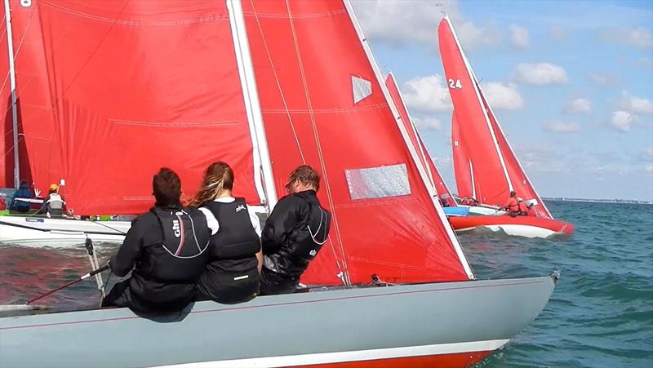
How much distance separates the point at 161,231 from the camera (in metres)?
5.14

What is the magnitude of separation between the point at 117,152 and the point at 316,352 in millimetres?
2606

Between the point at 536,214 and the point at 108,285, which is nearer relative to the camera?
the point at 108,285

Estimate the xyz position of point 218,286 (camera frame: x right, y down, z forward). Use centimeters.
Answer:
(-76, 72, 564)

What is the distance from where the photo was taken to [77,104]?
7191 mm

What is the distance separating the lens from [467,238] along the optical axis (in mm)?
23703

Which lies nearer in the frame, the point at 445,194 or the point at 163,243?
the point at 163,243

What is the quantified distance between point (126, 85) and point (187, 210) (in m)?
2.40

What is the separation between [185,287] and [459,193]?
93.1ft

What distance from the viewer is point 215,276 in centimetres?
564

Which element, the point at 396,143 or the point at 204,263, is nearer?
the point at 204,263

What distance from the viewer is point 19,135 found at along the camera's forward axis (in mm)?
21422

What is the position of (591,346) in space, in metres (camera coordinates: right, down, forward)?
(3.13, 1.92, 9.53)

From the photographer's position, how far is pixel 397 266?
7.70 meters

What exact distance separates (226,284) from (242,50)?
260 cm

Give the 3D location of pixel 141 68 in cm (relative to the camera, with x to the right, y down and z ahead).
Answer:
(-169, -105, 739)

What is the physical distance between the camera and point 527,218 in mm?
25109

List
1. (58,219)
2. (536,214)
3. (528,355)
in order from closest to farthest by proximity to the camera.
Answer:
1. (528,355)
2. (58,219)
3. (536,214)

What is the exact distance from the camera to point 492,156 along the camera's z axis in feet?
96.2

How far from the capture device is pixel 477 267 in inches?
645

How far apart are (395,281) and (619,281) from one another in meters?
8.52

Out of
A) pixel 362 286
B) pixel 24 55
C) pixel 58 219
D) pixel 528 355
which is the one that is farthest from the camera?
pixel 24 55

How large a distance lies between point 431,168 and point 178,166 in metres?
21.8
